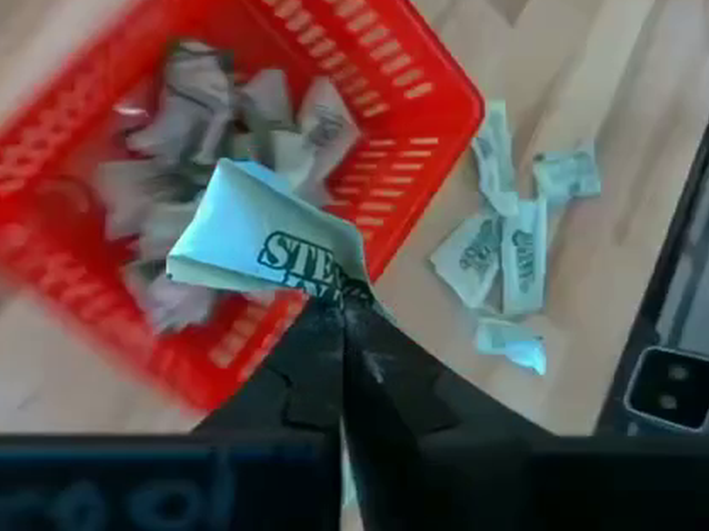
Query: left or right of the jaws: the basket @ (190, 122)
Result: The basket @ (190, 122)? left.
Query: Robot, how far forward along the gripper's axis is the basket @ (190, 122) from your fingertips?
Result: 0.101 metres forward.
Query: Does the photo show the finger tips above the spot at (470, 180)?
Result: No.
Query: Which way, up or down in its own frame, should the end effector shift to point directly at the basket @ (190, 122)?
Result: It's up.
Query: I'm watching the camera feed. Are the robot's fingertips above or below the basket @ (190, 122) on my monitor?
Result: In the camera image, the robot's fingertips are below the basket @ (190, 122).
